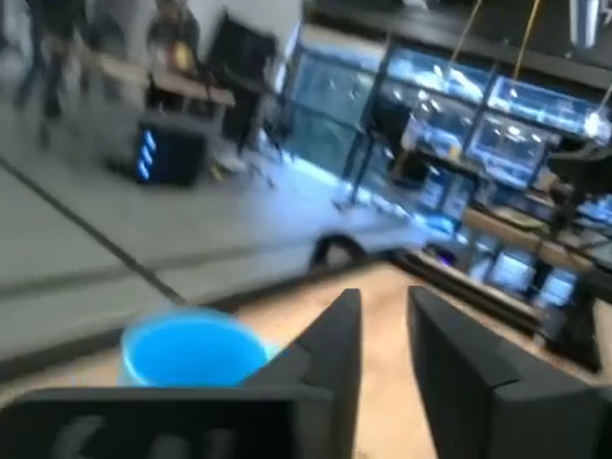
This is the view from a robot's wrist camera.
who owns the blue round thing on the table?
can't tell from the photo

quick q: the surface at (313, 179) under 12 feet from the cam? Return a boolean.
false

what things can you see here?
a blue round container, a wooden tabletop, gripper fingers, big windows, a dark box with blue lights, workbenches

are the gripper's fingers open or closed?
they're open, with a gap between them.

